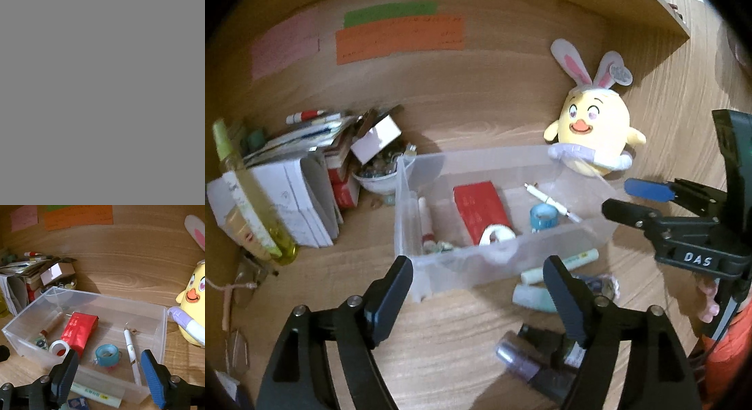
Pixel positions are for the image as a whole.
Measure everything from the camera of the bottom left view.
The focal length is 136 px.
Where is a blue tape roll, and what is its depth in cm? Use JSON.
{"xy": [107, 352], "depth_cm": 22.7}
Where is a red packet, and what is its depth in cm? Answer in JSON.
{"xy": [79, 332], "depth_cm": 25.7}
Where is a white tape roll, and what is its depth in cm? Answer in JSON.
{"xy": [58, 348], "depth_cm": 22.3}
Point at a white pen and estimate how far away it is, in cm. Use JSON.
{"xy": [131, 347], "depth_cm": 24.0}
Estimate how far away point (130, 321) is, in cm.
27.7
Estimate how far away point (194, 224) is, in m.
0.19
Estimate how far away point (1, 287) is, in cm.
29.0
